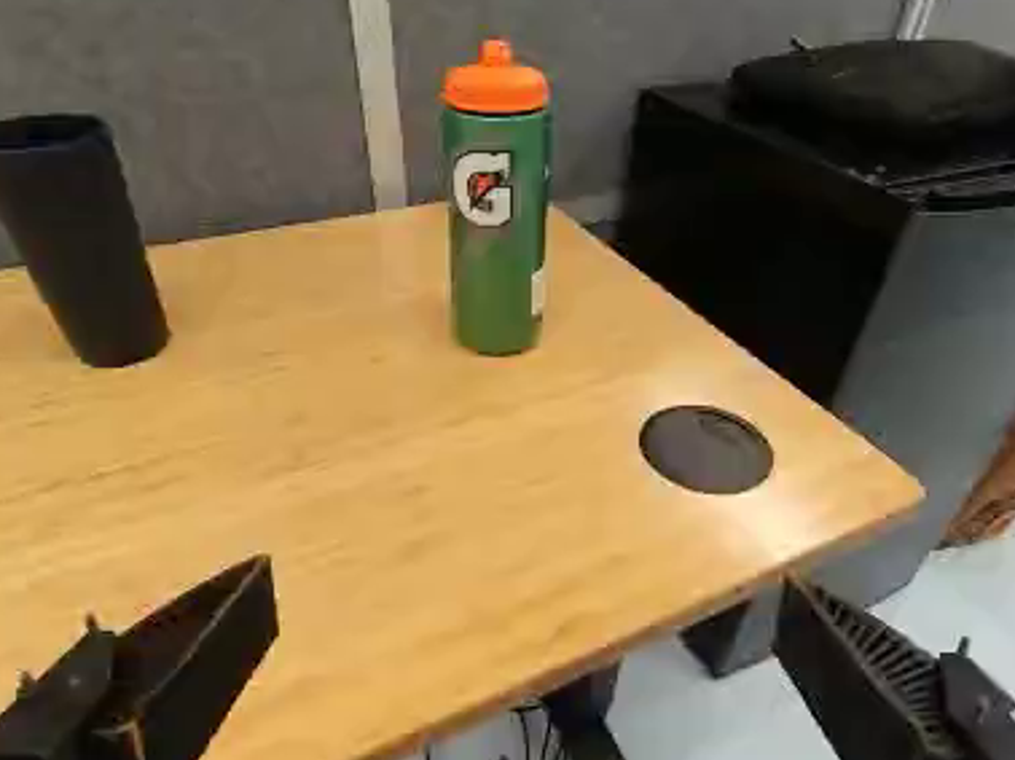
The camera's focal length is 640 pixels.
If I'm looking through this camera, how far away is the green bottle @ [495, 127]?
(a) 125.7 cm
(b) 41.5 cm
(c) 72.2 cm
b

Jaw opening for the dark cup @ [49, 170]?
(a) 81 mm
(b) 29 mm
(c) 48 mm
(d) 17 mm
a

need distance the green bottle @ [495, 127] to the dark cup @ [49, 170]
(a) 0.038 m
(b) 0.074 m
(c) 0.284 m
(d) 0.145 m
c

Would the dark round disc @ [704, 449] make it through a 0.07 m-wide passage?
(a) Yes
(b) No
b

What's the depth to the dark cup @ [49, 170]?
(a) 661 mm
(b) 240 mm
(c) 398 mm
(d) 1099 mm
c

